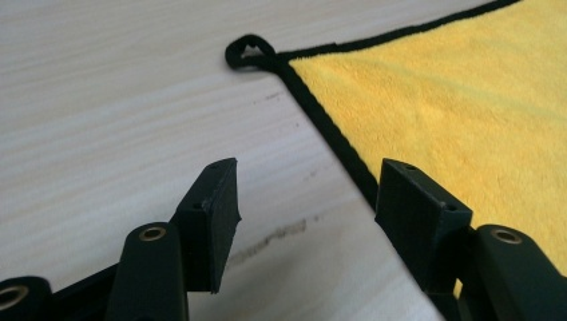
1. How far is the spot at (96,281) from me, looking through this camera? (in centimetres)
6.3 cm
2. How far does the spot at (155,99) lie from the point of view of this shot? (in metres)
0.176 m
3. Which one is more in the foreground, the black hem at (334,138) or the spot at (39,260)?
The spot at (39,260)
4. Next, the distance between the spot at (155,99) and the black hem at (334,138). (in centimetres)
11.1 cm
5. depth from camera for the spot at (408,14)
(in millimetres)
245 mm
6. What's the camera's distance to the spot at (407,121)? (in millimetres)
187 mm
